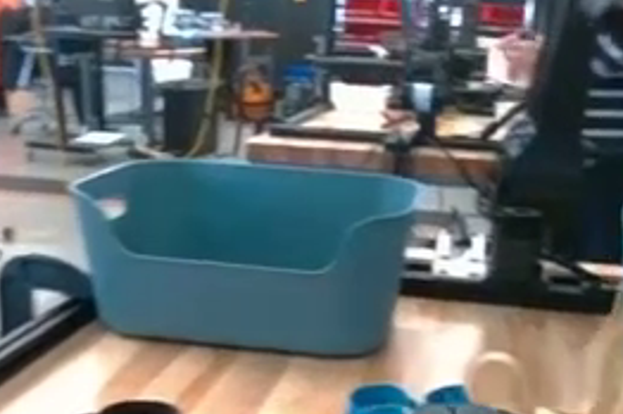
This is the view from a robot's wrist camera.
Width-wise, the teal basket near (291, 241) comes in at two hundred forty-nine millimetres.
From where the picture was taken, the teal basket near (291, 241) is about seven hundred fifty-nine millimetres away.
